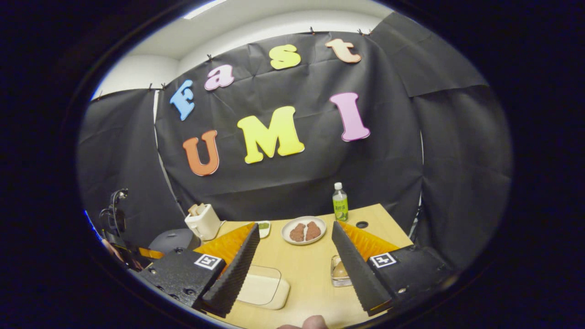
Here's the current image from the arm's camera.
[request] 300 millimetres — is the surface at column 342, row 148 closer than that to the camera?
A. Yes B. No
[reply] B. No
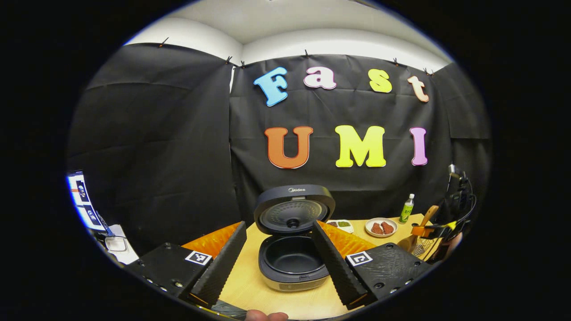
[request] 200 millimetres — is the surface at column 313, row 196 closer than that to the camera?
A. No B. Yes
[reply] A. No
